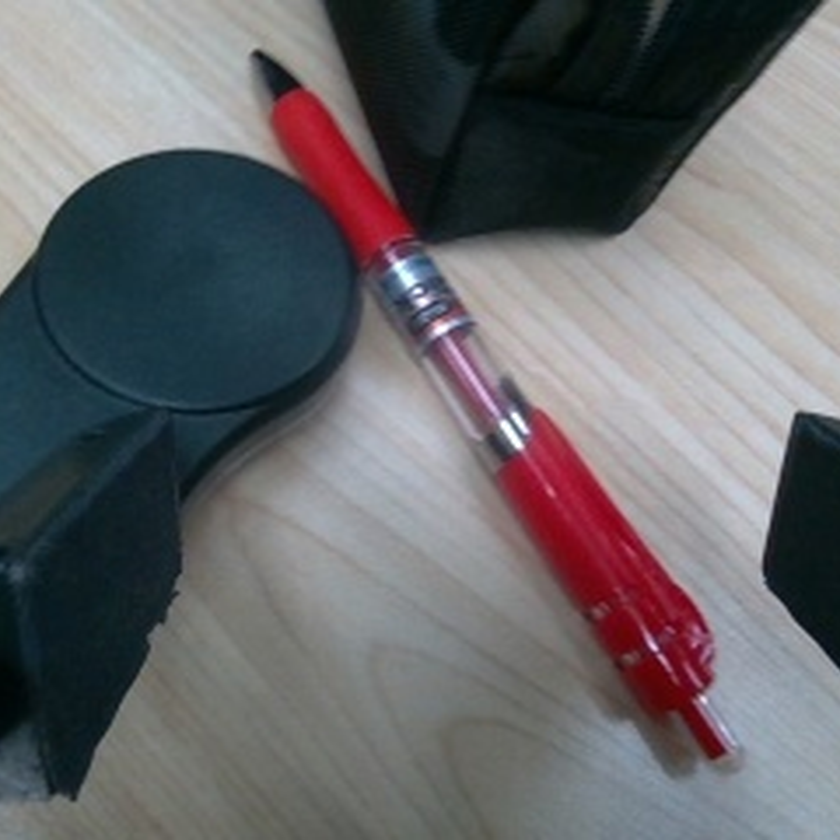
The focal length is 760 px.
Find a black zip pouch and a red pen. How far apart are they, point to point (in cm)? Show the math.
Black zip pouch: pixel (568, 106), depth ≈ 11.8 cm
Red pen: pixel (481, 404), depth ≈ 12.4 cm
Difference in the image plane ≈ 4.8 cm
Depth difference = 12.4 - 11.8 = 0.6 cm
Distance = √(difference in the image plane² + depth difference²) = √(4.8² + 0.6²) = 4.8 cm
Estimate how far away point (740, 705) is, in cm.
11.8
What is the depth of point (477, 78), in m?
0.11
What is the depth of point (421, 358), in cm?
12.9
